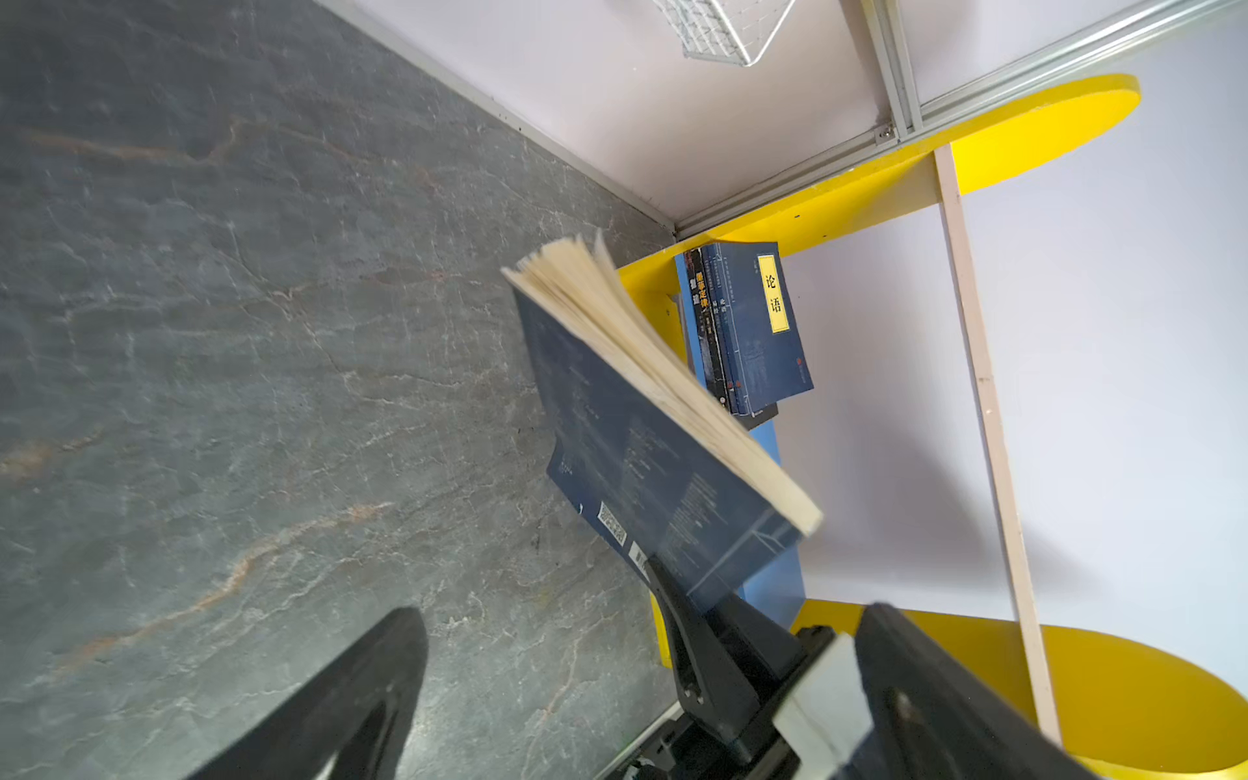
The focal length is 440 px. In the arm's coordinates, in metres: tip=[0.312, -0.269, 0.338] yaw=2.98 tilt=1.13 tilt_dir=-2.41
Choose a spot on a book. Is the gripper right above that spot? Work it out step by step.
Book: at (699, 499)
Going straight down, the gripper lands at: (627, 637)
Error right in the image ≈ 0.054 m
Error up in the image ≈ 0.031 m
Image right, in the arm's axes = (cos(yaw), sin(yaw)) = (cos(2.98), sin(2.98)) = (-0.987, 0.161)
Image up, in the arm's axes = (-sin(yaw), cos(yaw)) = (-0.161, -0.987)
Move = error right · image right + error up · image up = 0.054 · (-0.987, 0.161) + 0.031 · (-0.161, -0.987) = (-0.058, -0.022) m
Target = tip + move = (0.312, -0.269) + (-0.058, -0.022) = (0.254, -0.291) m
Distance to move = √((-0.058)² + (-0.022)²) = 0.062 m
Lined up (within 0.02 m)? 0.062 ≥ 0.02, so no
